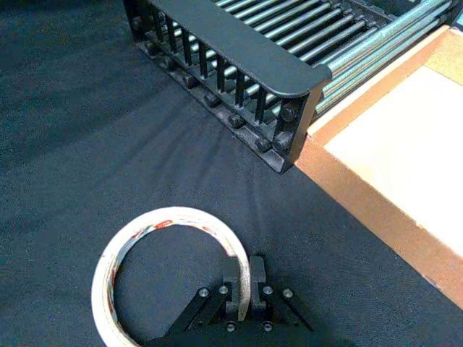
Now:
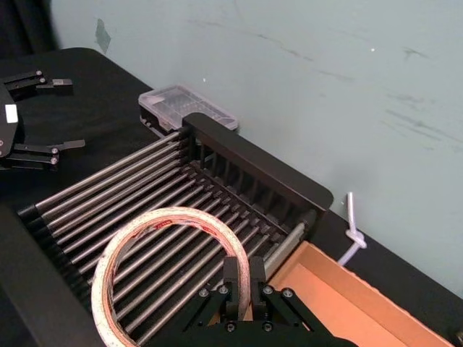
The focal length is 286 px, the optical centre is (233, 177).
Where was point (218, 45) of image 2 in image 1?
out of view
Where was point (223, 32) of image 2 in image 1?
out of view
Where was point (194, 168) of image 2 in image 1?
out of view
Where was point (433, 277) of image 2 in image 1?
out of view
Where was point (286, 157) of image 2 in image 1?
out of view
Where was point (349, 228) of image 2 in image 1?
out of view
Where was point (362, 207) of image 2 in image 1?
out of view
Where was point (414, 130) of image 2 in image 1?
out of view
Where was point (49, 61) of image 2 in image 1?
out of view
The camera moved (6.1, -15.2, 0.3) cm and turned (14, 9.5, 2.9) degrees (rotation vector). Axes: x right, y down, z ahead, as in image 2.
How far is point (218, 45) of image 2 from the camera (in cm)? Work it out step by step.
Same point in image 1: out of view, so can't triangulate
Depth ≈ 41.5 cm
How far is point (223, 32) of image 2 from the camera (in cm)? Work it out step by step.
Same point in image 1: out of view, so can't triangulate
Depth ≈ 39.8 cm
